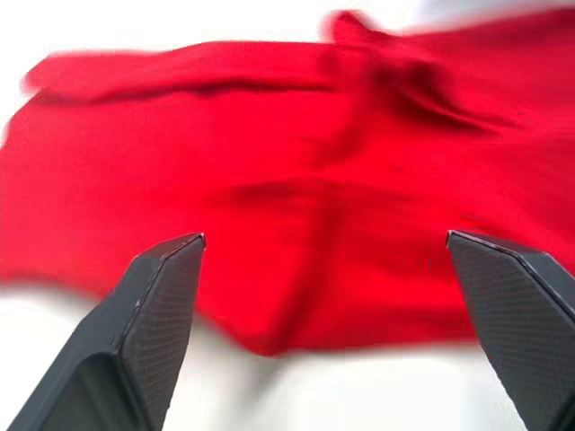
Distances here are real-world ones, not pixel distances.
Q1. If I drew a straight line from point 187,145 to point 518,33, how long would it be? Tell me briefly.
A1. The 3D distance between point 187,145 and point 518,33 comes to 0.211 m.

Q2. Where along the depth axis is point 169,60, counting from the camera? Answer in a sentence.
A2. The estimated depth of point 169,60 from the camera is 0.242 m.

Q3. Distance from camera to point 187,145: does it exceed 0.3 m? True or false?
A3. false

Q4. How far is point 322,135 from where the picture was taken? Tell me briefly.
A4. The z-distance from the camera to point 322,135 is 0.191 m.

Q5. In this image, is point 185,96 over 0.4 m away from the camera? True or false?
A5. false

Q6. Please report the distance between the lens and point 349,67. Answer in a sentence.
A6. From where the picture was taken, point 349,67 is about 0.207 m away.

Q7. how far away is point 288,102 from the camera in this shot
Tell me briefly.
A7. Judging by eye, point 288,102 is 0.211 m from the camera.

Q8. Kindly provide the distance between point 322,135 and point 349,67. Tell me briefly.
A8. Going straight from point 322,135 to point 349,67 covers 0.049 m.

